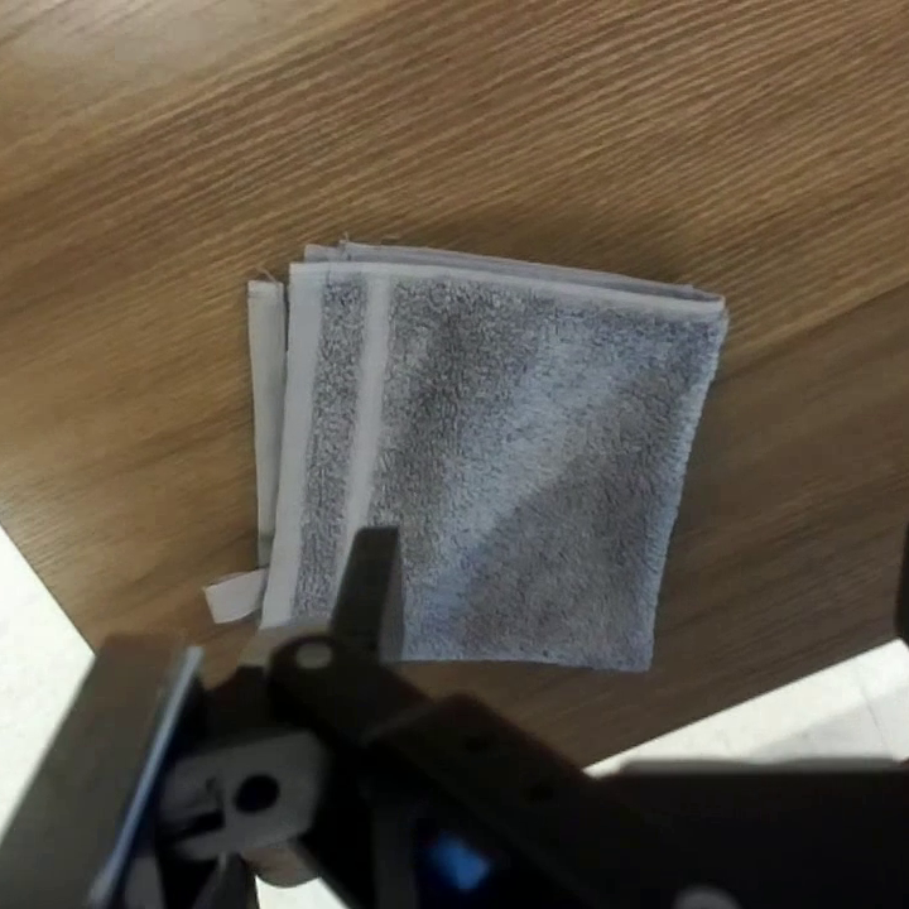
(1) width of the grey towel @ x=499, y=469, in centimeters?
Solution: 16.9 cm.
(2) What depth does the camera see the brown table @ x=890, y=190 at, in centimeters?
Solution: 36.3 cm.
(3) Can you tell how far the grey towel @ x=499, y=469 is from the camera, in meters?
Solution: 0.391 m.
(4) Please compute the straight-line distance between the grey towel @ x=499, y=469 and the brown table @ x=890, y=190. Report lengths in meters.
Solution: 0.190 m.
